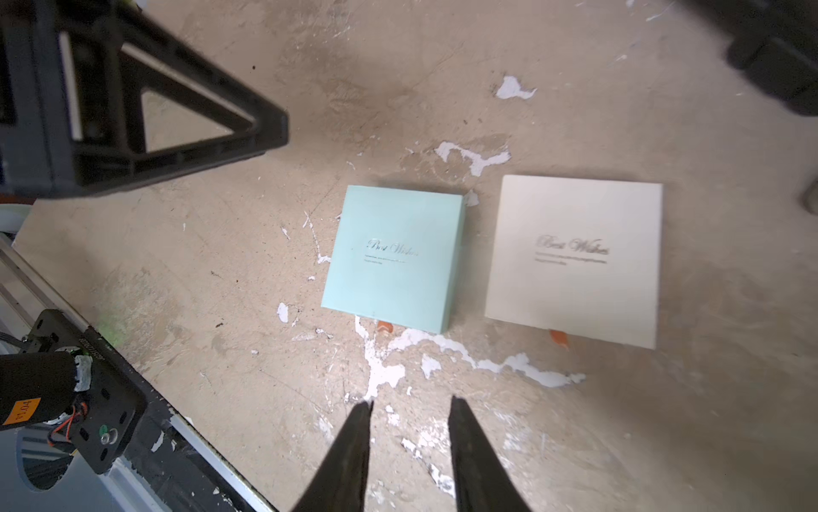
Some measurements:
**Question:** Does the mint box located at (394, 262) have a width above 6 cm? Answer yes or no.
**Answer:** yes

**Question:** Does the cream box located at (575, 262) need to be pushed right or left to be horizontally centred in the photo?
**Answer:** left

**Question:** If the mint box located at (394, 262) were picked up and set down at the cream box located at (575, 262), which way would it have moved across the image: left or right?
**Answer:** right

